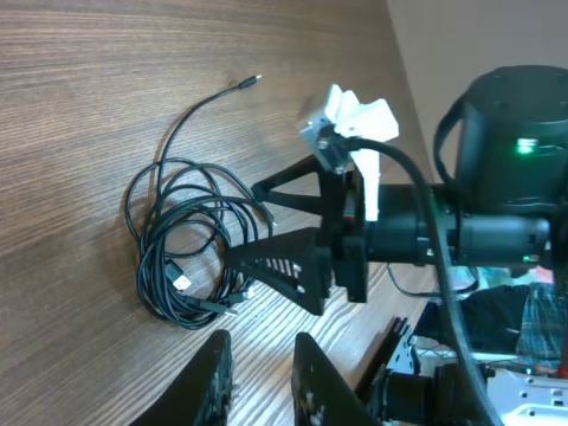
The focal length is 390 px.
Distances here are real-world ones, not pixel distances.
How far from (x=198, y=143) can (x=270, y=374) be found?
249 mm

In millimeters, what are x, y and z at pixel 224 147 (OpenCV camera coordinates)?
(-62, -68, 397)

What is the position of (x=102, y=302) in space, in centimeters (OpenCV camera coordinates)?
(-13.4, 6.6, 27.5)

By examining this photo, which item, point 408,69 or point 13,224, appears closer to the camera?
point 13,224

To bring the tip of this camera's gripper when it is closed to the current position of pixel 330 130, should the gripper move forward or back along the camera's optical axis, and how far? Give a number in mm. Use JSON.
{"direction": "forward", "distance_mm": 124}

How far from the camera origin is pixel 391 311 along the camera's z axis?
2.127 ft

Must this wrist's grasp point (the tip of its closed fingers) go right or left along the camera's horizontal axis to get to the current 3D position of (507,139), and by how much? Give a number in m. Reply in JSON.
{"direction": "right", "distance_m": 0.113}

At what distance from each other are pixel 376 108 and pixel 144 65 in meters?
0.221

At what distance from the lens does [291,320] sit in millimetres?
442

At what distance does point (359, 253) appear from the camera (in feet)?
0.779

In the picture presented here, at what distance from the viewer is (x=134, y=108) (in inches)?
12.59

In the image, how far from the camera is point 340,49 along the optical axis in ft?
2.107

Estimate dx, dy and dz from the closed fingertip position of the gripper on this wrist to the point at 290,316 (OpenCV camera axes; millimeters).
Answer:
(12, 85, 348)

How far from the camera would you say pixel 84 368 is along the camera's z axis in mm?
259

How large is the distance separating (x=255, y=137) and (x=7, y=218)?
0.866 ft

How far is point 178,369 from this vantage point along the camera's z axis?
1.039ft

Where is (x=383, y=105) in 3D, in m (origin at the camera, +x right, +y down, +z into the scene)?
(0.057, -0.062, 0.224)

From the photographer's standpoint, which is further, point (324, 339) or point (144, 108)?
point (324, 339)

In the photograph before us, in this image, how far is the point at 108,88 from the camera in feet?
0.997

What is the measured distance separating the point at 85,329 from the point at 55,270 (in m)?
0.047

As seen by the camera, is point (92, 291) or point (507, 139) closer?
point (507, 139)

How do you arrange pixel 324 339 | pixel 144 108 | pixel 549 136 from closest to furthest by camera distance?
1. pixel 549 136
2. pixel 144 108
3. pixel 324 339

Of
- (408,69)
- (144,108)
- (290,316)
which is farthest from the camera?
(408,69)

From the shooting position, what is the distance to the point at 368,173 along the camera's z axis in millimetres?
239

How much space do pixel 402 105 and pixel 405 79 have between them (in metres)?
0.081

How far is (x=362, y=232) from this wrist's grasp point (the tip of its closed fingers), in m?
0.152

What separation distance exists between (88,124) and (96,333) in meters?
0.156
